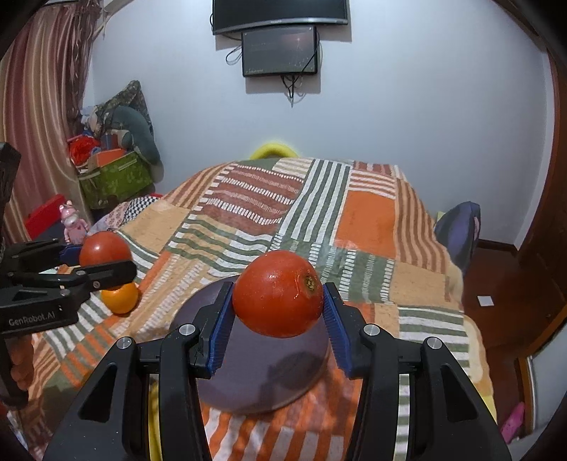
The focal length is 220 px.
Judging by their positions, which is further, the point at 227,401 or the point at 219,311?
the point at 227,401

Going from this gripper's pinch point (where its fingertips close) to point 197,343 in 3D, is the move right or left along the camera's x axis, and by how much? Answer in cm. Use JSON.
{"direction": "left", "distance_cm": 3.1}

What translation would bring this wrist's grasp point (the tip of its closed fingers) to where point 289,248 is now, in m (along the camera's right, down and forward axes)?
(0.022, -0.013, 0.261)

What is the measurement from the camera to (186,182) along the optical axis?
491 mm

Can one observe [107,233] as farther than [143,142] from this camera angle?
No

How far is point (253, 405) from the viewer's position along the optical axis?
0.162m

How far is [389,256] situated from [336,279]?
0.103 metres

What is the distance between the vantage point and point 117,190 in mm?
1143

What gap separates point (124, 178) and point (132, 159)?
0.159m

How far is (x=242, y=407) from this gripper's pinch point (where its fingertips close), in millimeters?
135

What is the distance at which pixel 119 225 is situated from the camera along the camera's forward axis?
2.545 ft

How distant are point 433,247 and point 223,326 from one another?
0.440 meters

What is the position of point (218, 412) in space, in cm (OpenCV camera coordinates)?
(-5.8, 17.4, 15.7)

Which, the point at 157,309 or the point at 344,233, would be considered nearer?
the point at 157,309

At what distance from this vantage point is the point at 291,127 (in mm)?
1121

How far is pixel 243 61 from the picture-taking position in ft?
2.853

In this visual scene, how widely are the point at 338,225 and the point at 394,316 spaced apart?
0.676 feet

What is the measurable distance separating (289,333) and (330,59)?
124.2cm

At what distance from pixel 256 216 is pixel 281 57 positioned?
93.6 centimetres

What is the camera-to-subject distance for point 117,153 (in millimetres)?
1103

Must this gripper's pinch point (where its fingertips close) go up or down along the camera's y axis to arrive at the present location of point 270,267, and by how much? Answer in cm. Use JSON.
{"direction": "up", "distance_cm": 2.1}

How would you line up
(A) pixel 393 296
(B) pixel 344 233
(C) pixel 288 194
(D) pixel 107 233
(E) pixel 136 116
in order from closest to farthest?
(D) pixel 107 233, (A) pixel 393 296, (B) pixel 344 233, (C) pixel 288 194, (E) pixel 136 116

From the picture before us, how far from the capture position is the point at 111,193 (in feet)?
3.589

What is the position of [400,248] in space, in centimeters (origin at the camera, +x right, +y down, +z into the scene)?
(22.6, 2.4, 35.6)

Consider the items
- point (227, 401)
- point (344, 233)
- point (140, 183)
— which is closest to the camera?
point (227, 401)

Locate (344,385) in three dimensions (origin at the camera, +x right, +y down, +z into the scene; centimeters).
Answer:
(7.1, 15.6, 18.1)

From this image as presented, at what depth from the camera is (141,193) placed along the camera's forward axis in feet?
4.706
